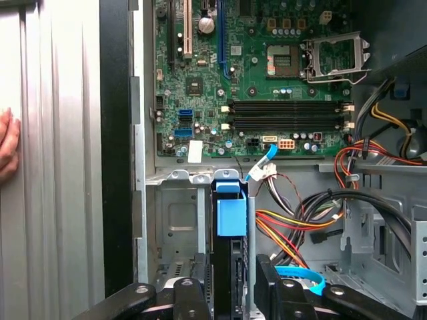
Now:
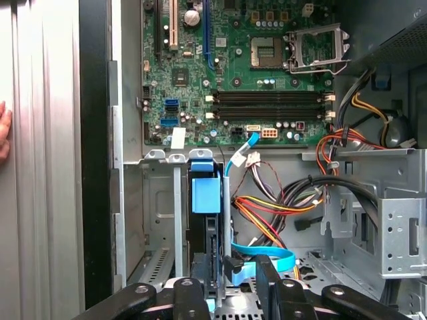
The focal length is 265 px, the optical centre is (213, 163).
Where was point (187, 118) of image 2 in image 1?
[201, 129]
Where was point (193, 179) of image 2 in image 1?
[219, 201]
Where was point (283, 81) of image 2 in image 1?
[300, 91]
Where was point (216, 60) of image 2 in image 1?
[232, 69]
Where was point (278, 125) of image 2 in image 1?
[295, 136]
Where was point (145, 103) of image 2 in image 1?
[159, 113]
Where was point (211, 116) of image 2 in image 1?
[227, 127]
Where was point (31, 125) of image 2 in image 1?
[39, 133]
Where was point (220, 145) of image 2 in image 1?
[235, 156]
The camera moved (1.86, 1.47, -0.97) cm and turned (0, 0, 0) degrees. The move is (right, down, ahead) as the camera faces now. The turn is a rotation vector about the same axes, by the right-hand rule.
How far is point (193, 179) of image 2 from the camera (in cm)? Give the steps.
Same point in image 1: (219, 201)
Lens distortion: small
Corrected for the turn = (219, 201) rotated by (0, 0, 0) degrees = (219, 201)
Shift in x = 219 − 193 = 26 px
Pixels from centre = 219 − 213 = 6 px
Depth = (focal length × move right − pixels from centre × move ahead) ÷ shift = (265 × 1.86 − 6 × (-0.97)) ÷ 26 = (492.9 − (-5.82)) ÷ 26 = 498.72 ÷ 26 = 19.2 cm
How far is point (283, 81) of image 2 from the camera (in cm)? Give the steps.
Same point in image 1: (300, 91)
Lens distortion: small
Corrected for the turn = (300, 91) rotated by (0, 0, 0) degrees = (300, 91)
Shift in x = 300 − 283 = 17 px
Pixels from centre = 300 − 213 = 87 px
Depth = (focal length × move right − pixels from centre × move ahead) ÷ shift = (265 × 1.86 − 87 × (-0.97)) ÷ 17 = (492.9 − (-84.39)) ÷ 17 = 577.29 ÷ 17 = 34.0 cm
